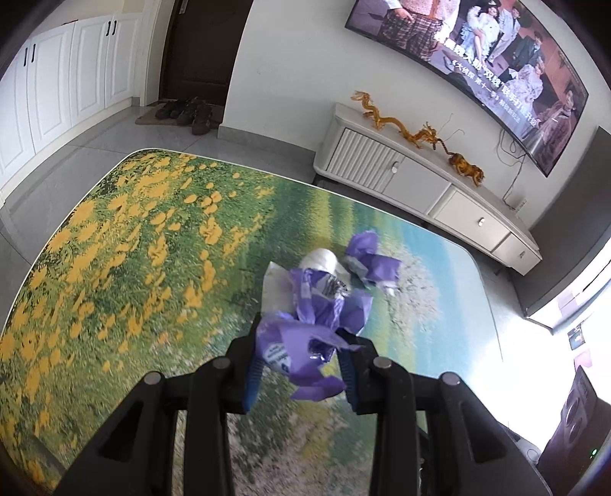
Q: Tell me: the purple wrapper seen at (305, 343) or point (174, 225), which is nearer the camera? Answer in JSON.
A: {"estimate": "purple wrapper seen at (305, 343)"}
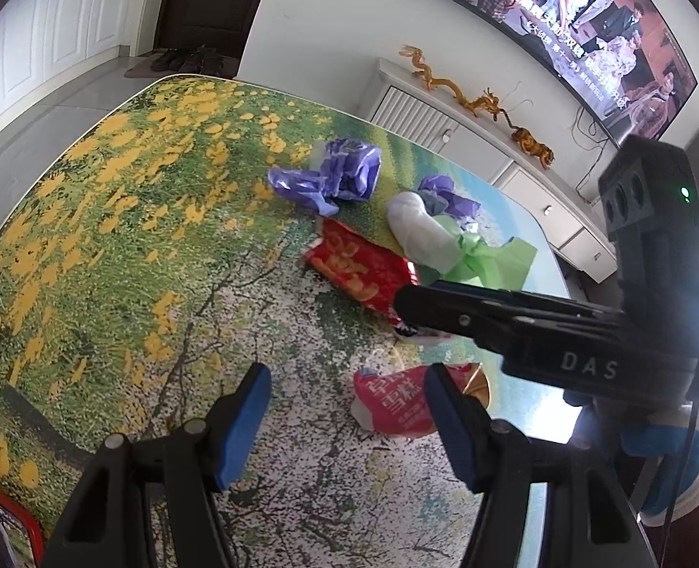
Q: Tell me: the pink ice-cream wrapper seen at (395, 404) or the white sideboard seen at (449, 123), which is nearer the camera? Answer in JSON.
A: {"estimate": "pink ice-cream wrapper"}
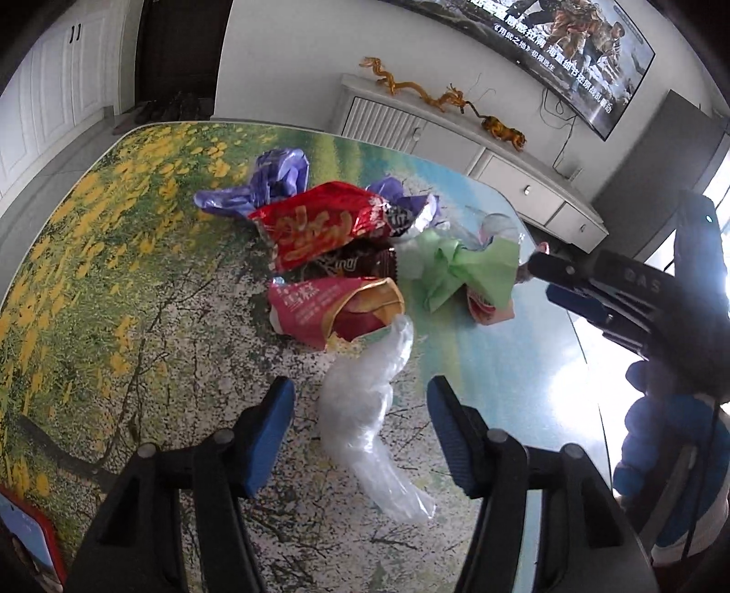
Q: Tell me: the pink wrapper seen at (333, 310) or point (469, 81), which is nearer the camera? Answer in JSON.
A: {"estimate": "pink wrapper seen at (333, 310)"}
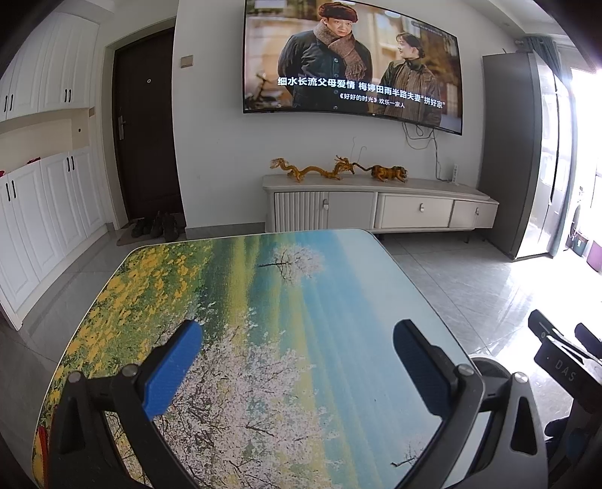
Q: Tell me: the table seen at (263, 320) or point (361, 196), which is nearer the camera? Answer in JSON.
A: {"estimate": "table seen at (263, 320)"}
